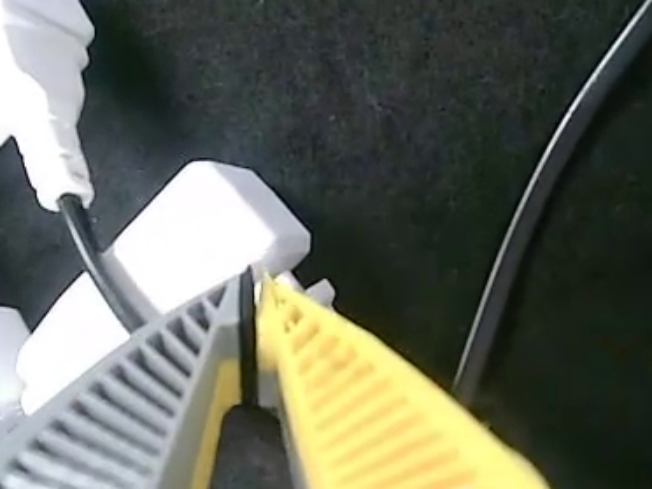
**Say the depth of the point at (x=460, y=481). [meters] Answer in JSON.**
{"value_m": 0.090}

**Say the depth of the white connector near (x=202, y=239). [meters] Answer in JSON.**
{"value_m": 0.130}

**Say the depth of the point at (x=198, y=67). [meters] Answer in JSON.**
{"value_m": 0.159}

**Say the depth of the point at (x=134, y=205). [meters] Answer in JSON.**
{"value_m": 0.159}

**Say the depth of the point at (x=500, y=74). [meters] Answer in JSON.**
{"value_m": 0.146}

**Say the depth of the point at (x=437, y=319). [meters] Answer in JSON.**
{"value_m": 0.145}

